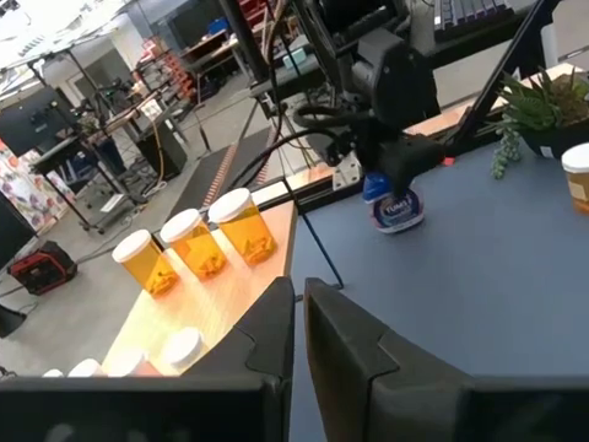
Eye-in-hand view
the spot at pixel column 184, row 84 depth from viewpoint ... 4.38 m.
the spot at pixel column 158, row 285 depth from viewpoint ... 0.43 m.
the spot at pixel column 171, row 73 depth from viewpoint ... 4.27 m.
